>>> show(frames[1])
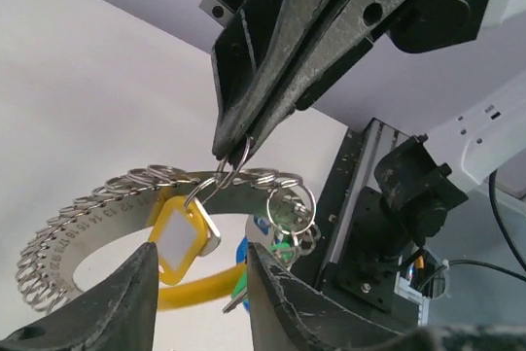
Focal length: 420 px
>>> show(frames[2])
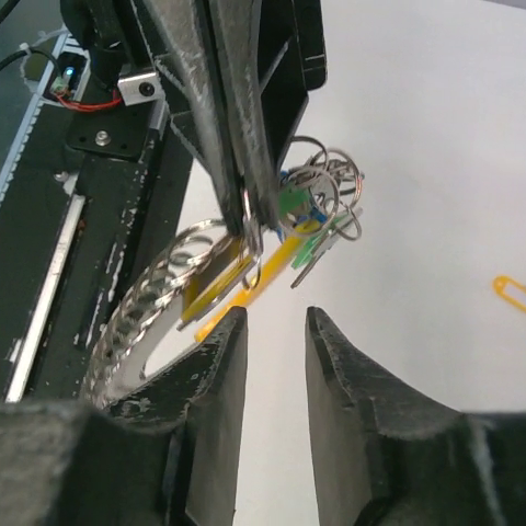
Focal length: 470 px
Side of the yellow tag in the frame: right.
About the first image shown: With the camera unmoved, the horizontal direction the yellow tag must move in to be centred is right.
